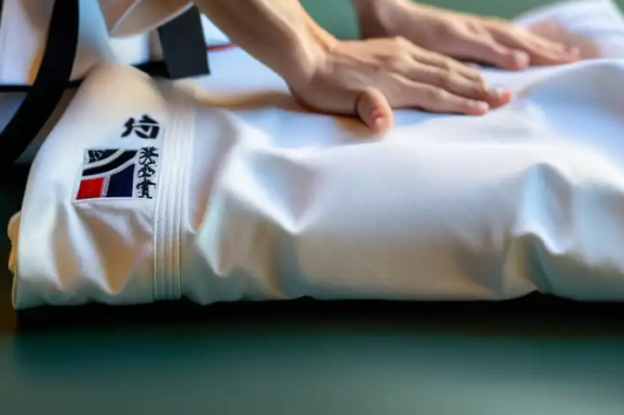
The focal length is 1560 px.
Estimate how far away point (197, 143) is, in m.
1.246
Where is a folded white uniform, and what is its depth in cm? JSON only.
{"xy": [400, 192], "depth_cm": 116.3}
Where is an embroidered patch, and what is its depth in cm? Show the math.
Position in the image: (118, 174)
Edges: (77, 185), (157, 167)
Size in the image = sqrt((157 - 77)^2 + (185 - 167)^2) = 82 px
True size ≈ 6.3 cm
Depth = focal length * true size / size in the image = 1560 * 6.3 / 82 = 119.9 cm
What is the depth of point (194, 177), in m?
1.195
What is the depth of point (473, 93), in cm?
134.9
